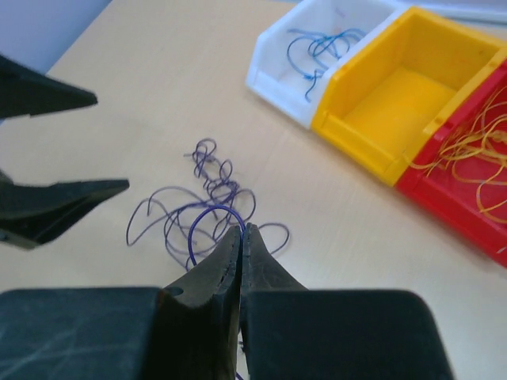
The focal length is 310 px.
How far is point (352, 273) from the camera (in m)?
0.326
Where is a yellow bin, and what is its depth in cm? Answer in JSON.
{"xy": [386, 102], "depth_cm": 39.9}
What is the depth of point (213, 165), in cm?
42.2
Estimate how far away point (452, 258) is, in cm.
31.1
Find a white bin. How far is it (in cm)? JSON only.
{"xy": [273, 79], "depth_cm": 40.7}
